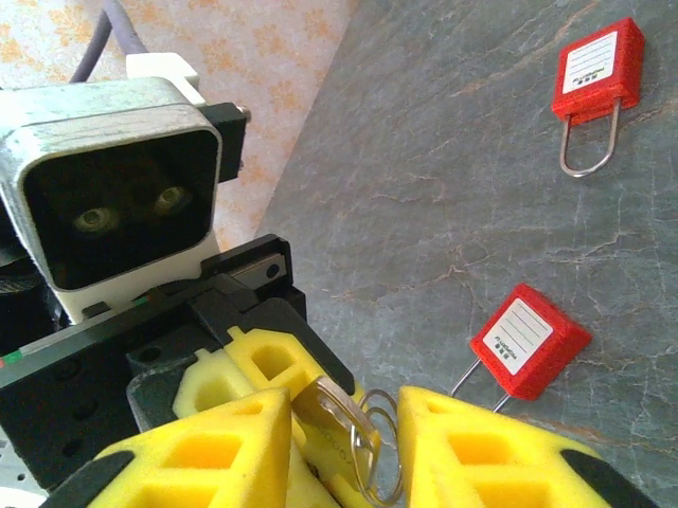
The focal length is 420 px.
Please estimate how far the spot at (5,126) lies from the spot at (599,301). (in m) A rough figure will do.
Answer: 0.23 m
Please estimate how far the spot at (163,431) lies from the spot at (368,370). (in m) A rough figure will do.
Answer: 0.26 m
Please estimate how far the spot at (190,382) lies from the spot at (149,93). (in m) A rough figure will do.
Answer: 0.07 m
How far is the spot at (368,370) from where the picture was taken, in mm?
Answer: 322 mm
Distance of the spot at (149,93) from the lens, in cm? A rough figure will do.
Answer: 9 cm
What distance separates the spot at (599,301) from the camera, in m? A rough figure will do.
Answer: 0.20 m
